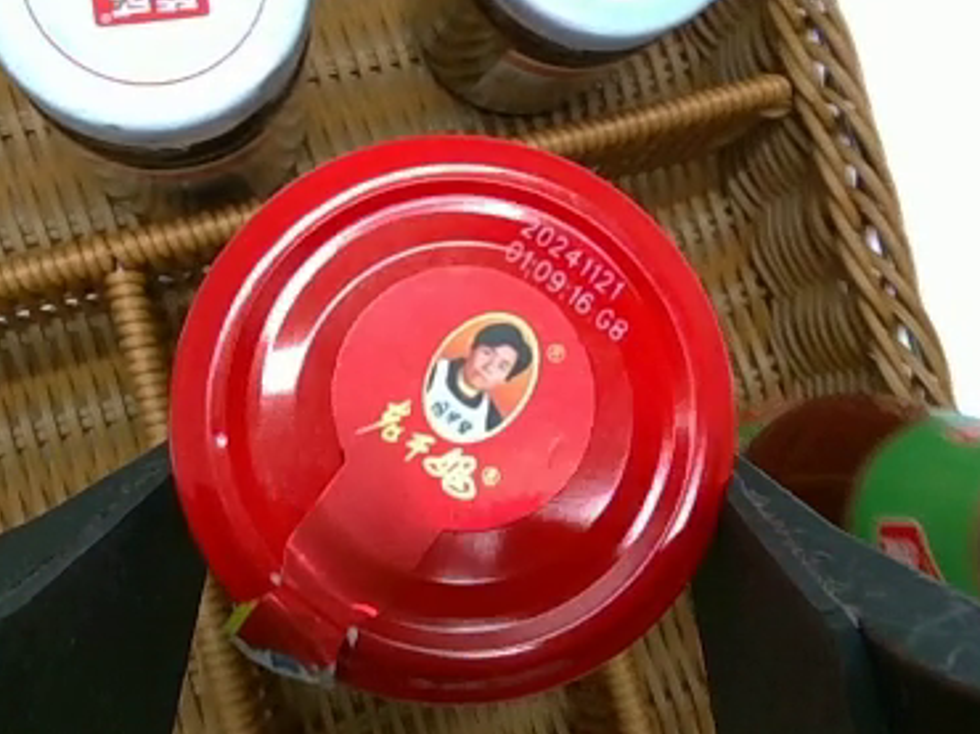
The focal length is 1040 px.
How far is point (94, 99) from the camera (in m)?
0.19
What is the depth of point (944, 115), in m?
0.34
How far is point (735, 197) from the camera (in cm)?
31.1
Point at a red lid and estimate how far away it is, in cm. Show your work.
Pixel: (456, 409)
Edge pixels: (173, 418), (732, 418)
Span in the image = 732 − 173 = 559 px
Physical span ≈ 6.7 cm
Depth = focal length × physical span / span in the image = 1040 × 6.7 / 559 = 12.5 cm
